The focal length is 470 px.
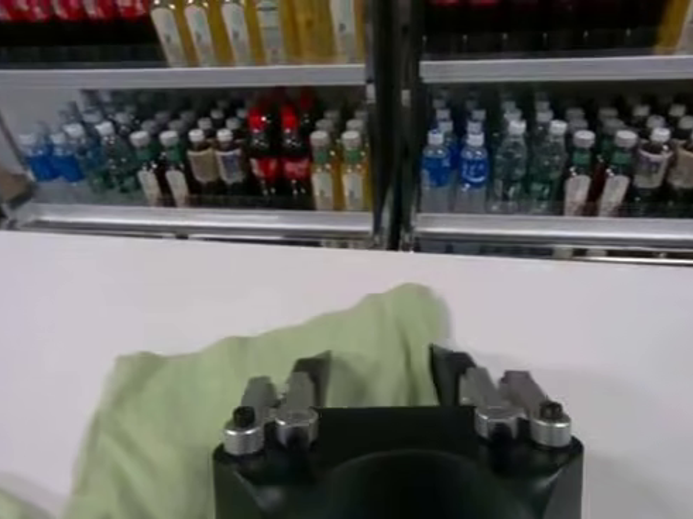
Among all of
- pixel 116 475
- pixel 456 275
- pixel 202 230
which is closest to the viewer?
pixel 116 475

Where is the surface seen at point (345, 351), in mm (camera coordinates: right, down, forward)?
(0, 49, 250)

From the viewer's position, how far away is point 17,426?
0.225 m

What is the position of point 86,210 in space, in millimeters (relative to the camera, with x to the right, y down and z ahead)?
(-633, -119, 1176)

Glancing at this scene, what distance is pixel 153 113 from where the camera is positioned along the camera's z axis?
1.220 meters

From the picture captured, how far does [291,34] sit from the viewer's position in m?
0.924

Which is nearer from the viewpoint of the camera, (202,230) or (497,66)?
(497,66)

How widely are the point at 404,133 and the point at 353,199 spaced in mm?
215

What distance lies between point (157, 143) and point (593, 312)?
110.7 centimetres

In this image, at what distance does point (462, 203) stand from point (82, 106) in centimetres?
105.6

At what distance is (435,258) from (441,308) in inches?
1.73

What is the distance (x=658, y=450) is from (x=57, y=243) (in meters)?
0.382

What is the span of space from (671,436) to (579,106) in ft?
3.383

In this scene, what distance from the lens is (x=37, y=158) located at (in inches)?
45.71

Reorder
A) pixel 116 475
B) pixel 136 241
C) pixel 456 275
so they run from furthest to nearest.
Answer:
pixel 136 241
pixel 456 275
pixel 116 475

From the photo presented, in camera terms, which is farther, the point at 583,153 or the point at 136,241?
the point at 583,153

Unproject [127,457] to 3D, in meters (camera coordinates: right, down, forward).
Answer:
(-0.095, 0.087, 0.208)

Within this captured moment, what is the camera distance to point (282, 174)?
1082mm

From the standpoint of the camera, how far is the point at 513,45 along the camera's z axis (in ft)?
2.815

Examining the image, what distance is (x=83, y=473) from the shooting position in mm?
204

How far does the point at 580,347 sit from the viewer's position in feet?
0.760

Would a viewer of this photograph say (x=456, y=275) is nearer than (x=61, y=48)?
Yes

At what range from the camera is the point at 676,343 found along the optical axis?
0.748 ft
